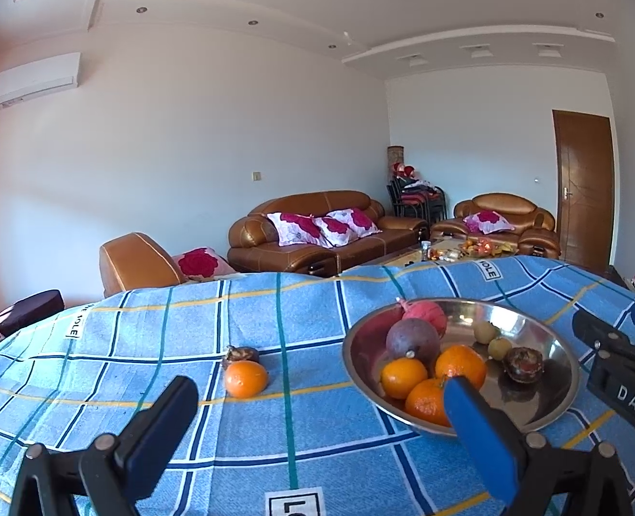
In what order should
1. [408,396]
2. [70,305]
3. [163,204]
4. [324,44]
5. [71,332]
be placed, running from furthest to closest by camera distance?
1. [324,44]
2. [163,204]
3. [70,305]
4. [71,332]
5. [408,396]

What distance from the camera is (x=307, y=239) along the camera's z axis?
2472mm

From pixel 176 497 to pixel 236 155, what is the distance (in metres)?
2.898

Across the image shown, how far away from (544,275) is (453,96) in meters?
4.369

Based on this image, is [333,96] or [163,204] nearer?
[163,204]

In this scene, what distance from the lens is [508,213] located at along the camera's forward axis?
3055mm

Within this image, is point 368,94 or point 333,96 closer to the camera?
point 333,96

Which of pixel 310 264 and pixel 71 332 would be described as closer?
pixel 71 332

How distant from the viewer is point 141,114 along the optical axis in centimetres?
198.8

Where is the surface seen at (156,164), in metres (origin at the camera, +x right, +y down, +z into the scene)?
(-1.354, -0.834, 2.163)

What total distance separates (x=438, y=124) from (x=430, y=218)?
1503 mm

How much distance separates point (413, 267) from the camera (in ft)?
1.334

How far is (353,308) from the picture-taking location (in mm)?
357

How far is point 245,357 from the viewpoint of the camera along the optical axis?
288 mm

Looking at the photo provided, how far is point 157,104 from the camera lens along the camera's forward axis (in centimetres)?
207.2

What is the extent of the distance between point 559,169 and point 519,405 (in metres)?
4.234

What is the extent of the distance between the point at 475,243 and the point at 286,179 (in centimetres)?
205.0

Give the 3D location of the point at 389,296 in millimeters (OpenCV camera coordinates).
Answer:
(91, 47, 365)

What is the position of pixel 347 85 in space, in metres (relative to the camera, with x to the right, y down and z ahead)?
(0.406, -2.470, 3.657)

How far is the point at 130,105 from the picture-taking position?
190.1 cm

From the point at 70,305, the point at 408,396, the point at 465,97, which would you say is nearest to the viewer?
the point at 408,396

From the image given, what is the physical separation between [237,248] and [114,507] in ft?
8.798

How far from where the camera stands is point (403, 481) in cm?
14.7
